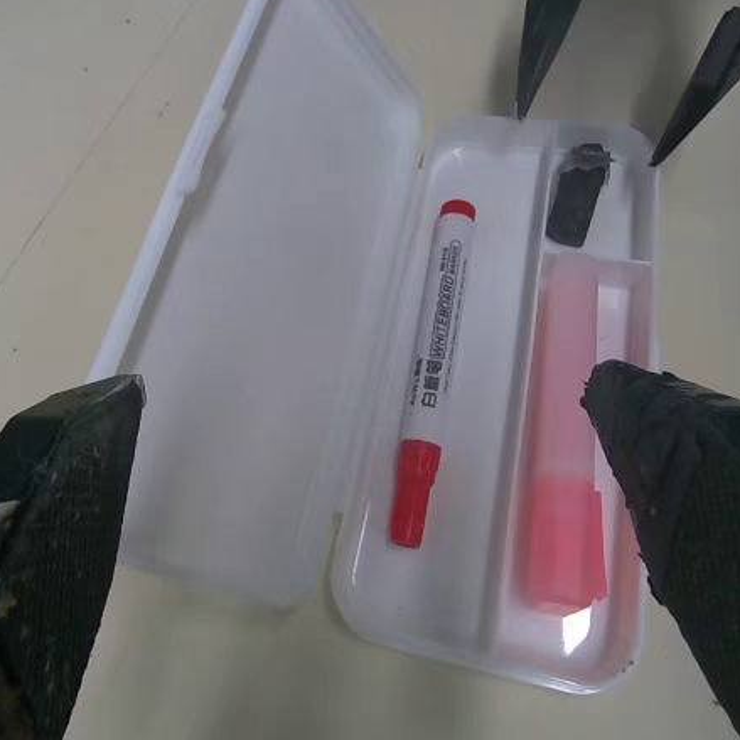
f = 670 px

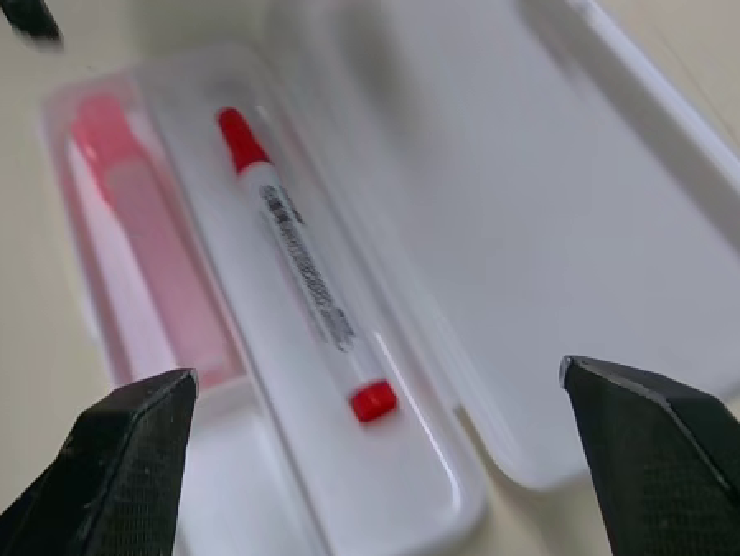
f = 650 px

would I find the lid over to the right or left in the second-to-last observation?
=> left
